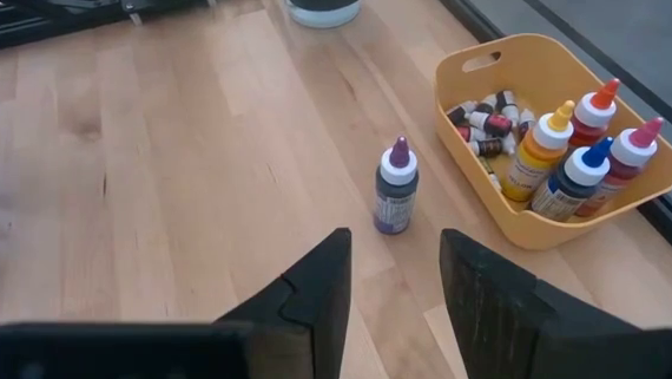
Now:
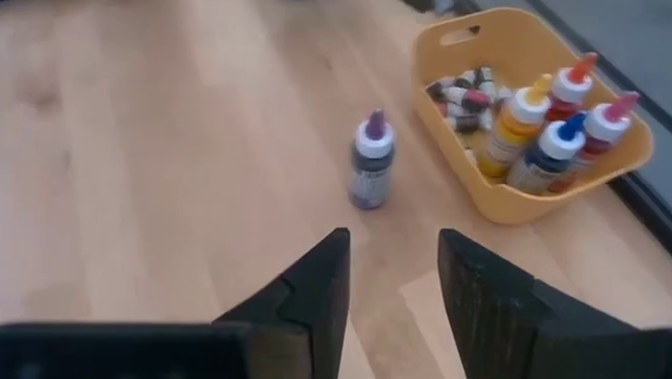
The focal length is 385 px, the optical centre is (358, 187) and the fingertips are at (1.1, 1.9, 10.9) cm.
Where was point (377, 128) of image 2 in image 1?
[402, 157]
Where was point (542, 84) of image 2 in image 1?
[565, 110]
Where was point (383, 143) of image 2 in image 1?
[407, 170]
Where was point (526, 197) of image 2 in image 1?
[551, 224]
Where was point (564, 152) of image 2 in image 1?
[589, 178]
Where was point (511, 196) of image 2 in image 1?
[536, 222]
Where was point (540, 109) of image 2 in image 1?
[564, 134]
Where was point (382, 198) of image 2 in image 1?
[406, 224]
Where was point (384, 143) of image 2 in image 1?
[408, 170]
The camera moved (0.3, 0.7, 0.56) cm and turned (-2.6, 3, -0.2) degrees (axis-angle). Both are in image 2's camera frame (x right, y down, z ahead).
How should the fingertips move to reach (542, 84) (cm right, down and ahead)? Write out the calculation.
Same point in image 1: (565, 110)
Lens distortion: small
Corrected for the turn = (565, 110) rotated by (2.6, -3, 0.2) degrees = (542, 95)
Disparity in y = 95 - 84 = 11 px
Pixels from centre = 95 - 187 = -92 px
Depth = (focal length · move down - pixels from centre · move ahead) / disparity = (385 · 0.7 - (-92) · 0.56) / 11 = (269.5 - (-51.52)) / 11 = 321.02 / 11 = 29.2 cm
Right of the camera = (x - centre x) · depth / focal length = (542 - 358) · 29.2 / 385 = 14.0 cm
Down from the camera = (y - centre y) · depth / focal length = (84 - 187) · 29.2 / 385 = -7.8 cm
Offset = (right, down, depth) - fingertips = (14.0, -7.8, 29.2) - (1.1, 1.9, 10.9) = (12.9, -9.7, 18.3) cm
Between the fingers? no
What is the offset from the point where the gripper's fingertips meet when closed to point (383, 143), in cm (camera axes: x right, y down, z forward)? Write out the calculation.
Same point in image 1: (407, 170)
Lens distortion: small
Corrected for the turn = (407, 170) rotated by (2.6, -3, 0.2) degrees = (387, 153)
Disparity in y = 153 - 143 = 10 px
Pixels from centre = 153 - 187 = -34 px
Depth = (focal length · move down - pixels from centre · move ahead) / disparity = (385 · 0.7 - (-34) · 0.56) / 10 = (269.5 - (-19.04)) / 10 = 288.54 / 10 = 28.9 cm
Right of the camera = (x - centre x) · depth / focal length = (383 - 358) · 28.9 / 385 = 1.9 cm
Down from the camera = (y - centre y) · depth / focal length = (143 - 187) · 28.9 / 385 = -3.3 cm
Offset = (right, down, depth) - fingertips = (1.9, -3.3, 28.9) - (1.1, 1.9, 10.9) = (0.8, -5.2, 18.0) cm
Between the fingers? no
